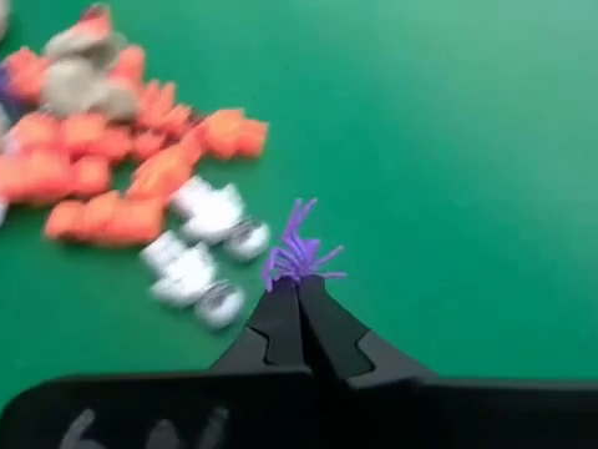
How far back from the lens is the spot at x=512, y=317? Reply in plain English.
Relative to the camera, the spot at x=512, y=317 sits at a depth of 163 mm.

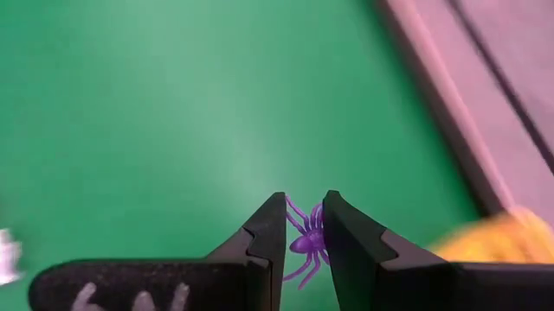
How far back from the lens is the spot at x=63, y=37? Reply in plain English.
Relative to the camera, the spot at x=63, y=37 sits at a depth of 246 mm.

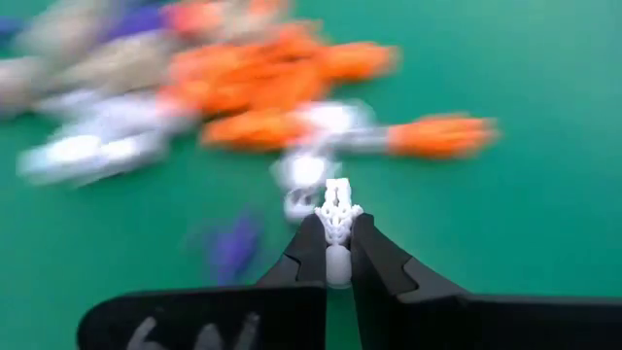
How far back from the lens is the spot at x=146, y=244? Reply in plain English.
Relative to the camera, the spot at x=146, y=244 sits at a depth of 120 mm.

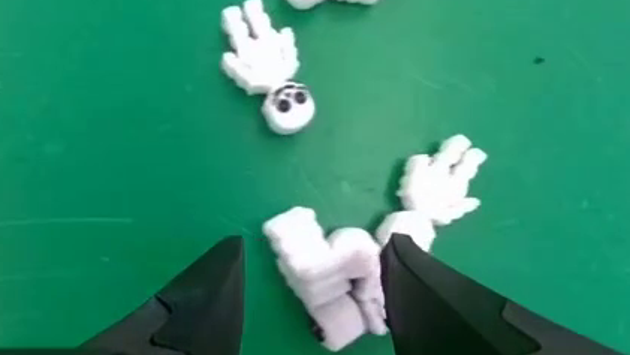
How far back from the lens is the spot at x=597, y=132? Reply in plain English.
Relative to the camera, the spot at x=597, y=132 sits at a depth of 141 mm.

